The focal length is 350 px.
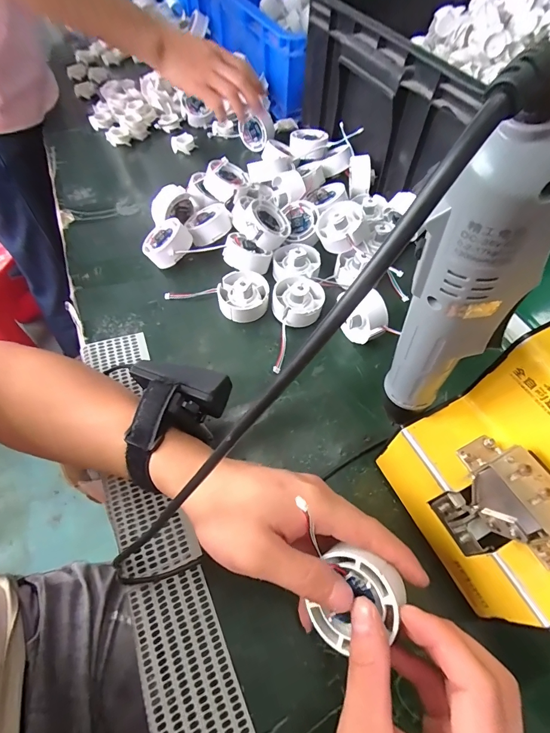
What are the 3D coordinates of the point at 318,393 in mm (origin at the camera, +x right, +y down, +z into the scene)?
(41, 25, 333)

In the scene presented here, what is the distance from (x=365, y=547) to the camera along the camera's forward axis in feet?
0.678

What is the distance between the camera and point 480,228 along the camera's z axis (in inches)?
4.50

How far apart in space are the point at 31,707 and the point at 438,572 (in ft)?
1.178

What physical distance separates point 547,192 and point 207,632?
299 millimetres

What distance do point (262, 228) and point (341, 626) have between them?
13.88 inches

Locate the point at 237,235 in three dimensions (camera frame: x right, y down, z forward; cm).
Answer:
(-4.4, -15.1, 40.8)

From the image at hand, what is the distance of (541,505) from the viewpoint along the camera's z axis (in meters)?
0.190

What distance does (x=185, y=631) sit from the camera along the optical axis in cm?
24.3

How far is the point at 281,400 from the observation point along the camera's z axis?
12.87 inches

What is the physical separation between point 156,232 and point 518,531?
0.430 m

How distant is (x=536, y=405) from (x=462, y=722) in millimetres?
156

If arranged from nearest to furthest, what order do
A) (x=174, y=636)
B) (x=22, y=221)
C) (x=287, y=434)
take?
(x=174, y=636) → (x=287, y=434) → (x=22, y=221)

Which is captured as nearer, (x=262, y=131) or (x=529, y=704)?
(x=529, y=704)

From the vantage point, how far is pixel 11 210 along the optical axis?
61.0 cm

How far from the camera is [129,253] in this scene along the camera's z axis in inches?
17.82

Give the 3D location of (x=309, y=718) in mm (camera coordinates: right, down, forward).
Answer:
(21, 215, 217)

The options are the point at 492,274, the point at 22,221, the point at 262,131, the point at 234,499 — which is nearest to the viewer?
the point at 492,274

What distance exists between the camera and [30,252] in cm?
73.3

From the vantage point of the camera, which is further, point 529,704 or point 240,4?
point 240,4

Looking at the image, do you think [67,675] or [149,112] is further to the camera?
[149,112]

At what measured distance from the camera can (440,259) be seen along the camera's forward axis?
0.134 metres

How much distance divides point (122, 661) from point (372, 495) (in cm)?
30.0
